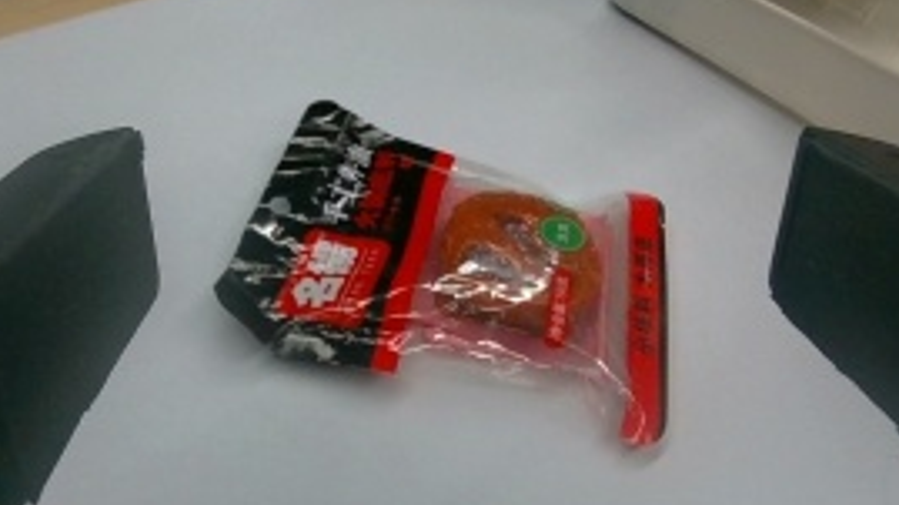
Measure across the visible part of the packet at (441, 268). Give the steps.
Real size ≈ 15.4 cm
Edges: (254, 213), (664, 334)
Apparent size = √((664 - 254)² + (334 - 213)²) = 427 px
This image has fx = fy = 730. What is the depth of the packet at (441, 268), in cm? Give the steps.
Distance = focal length · real size / apparent size = 730 · 15.4 / 427 = 26.3 cm
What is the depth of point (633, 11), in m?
0.420
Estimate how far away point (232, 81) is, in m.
0.352
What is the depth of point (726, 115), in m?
0.371
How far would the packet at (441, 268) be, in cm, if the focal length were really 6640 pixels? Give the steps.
Distance = focal length · real size / apparent size = 6640 · 15.4 / 427 = 239.5 cm
